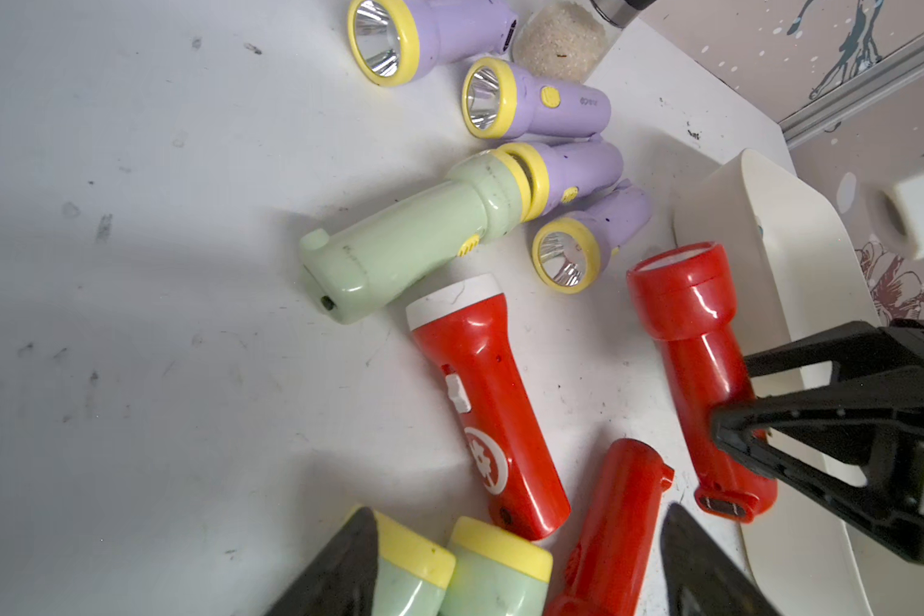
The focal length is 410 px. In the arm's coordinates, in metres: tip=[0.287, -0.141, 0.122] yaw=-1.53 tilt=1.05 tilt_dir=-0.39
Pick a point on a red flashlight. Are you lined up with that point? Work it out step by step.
Red flashlight: pixel (457, 321)
Going straight down, the gripper lands at: (403, 512)
Error right in the image ≈ 0.015 m
Error up in the image ≈ 0.070 m
Image right, in the arm's axes = (cos(yaw), sin(yaw)) = (cos(-1.53), sin(-1.53)) = (0.041, -0.999)
Image up, in the arm's axes = (-sin(yaw), cos(yaw)) = (0.999, 0.041)
Move = error right · image right + error up · image up = 0.015 · (0.041, -0.999) + 0.070 · (0.999, 0.041) = (0.071, -0.012) m
Target = tip + move = (0.287, -0.141) + (0.071, -0.012) = (0.358, -0.153) m
Distance to move = √(0.071² + (-0.012)²) = 0.072 m
Lined up (within 0.02 m)? 0.072 ≥ 0.02, so no
